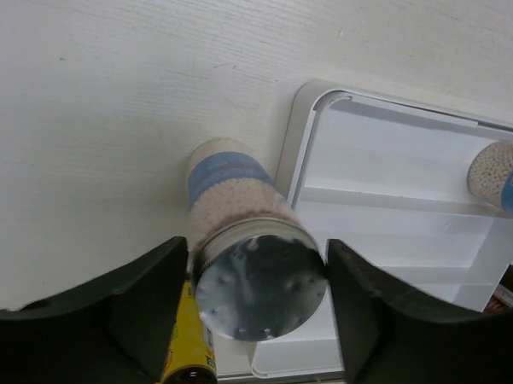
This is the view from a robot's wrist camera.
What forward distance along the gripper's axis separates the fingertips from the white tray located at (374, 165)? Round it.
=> 14 cm.
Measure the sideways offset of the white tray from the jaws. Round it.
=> 10 cm to the right.
